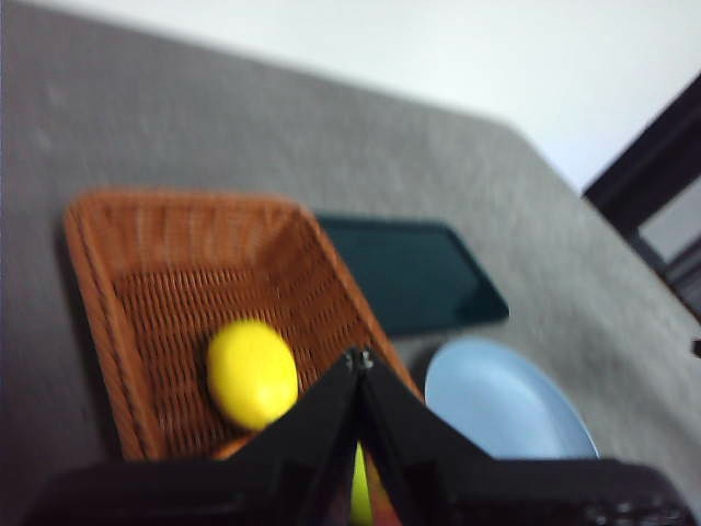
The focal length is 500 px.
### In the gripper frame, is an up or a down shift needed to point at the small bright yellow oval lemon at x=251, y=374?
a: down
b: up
a

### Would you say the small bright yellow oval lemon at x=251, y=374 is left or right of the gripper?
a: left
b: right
a

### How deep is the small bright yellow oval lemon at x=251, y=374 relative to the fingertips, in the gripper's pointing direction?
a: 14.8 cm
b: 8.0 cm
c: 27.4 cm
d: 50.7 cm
a

